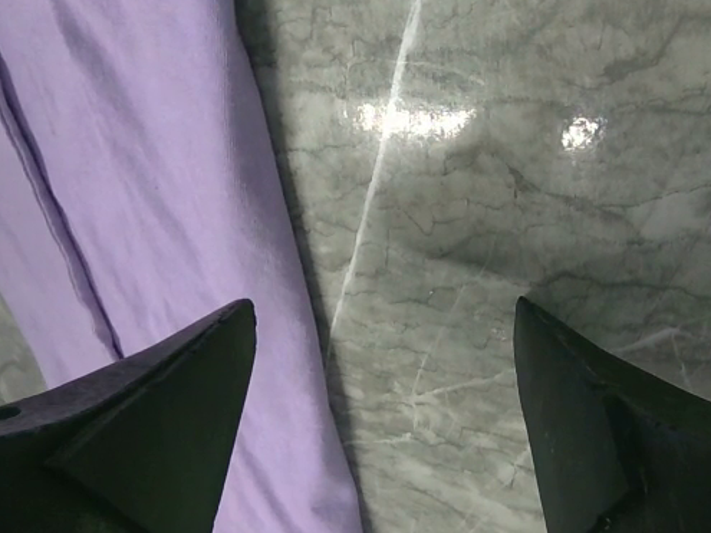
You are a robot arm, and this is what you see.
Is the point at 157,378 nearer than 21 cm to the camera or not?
Yes

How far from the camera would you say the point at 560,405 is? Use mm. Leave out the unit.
101

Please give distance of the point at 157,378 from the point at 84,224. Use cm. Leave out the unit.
19.2

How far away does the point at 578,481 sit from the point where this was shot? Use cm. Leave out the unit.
9.1

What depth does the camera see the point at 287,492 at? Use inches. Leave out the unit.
10.1

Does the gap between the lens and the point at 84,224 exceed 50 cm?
No

